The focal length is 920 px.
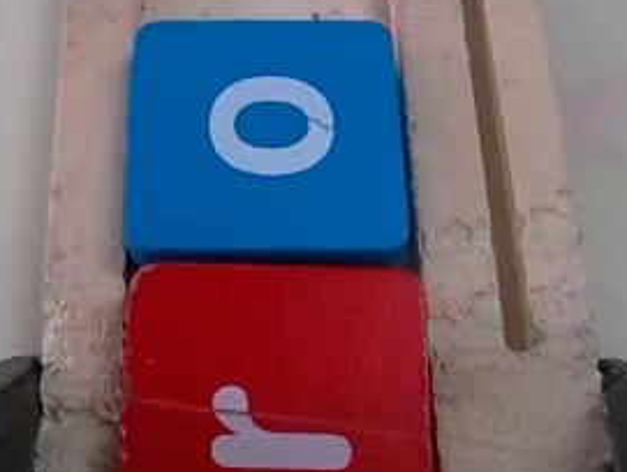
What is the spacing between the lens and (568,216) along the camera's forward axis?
105mm

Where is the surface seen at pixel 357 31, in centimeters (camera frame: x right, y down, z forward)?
(0.5, -2.3, 10.8)

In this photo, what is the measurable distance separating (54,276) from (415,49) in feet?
0.167

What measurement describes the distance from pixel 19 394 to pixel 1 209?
0.029 m

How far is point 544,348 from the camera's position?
9.9 cm

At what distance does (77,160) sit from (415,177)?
39 mm

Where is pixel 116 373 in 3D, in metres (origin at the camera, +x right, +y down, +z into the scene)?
(-0.021, 0.015, 0.096)

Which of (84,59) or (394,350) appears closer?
(394,350)

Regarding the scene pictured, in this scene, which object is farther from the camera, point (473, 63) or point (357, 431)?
point (473, 63)

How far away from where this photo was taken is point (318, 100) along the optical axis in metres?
0.103

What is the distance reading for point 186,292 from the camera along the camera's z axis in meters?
0.095

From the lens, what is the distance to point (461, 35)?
0.379 ft

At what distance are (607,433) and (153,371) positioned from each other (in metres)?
0.047

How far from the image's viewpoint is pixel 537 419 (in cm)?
9.5

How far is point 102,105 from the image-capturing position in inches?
4.23

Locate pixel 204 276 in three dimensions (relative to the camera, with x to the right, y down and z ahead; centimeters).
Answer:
(-1.1, 0.4, 9.5)

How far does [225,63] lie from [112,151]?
0.017 metres

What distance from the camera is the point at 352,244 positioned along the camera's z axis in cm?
9.4

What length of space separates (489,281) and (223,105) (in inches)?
1.40

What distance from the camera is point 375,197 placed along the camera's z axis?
97mm
